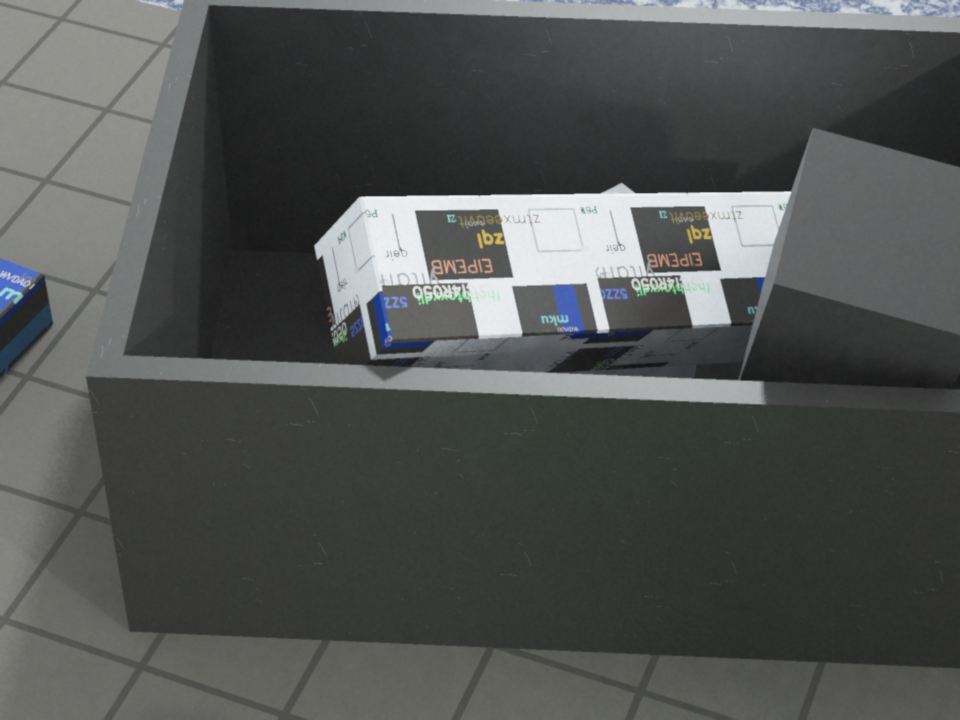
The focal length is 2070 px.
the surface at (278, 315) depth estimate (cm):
80.0
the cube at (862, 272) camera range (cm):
60.9
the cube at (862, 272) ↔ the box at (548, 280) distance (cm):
9.7
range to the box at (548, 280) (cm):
64.2
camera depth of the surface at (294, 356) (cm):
78.4
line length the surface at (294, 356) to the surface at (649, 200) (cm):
17.6
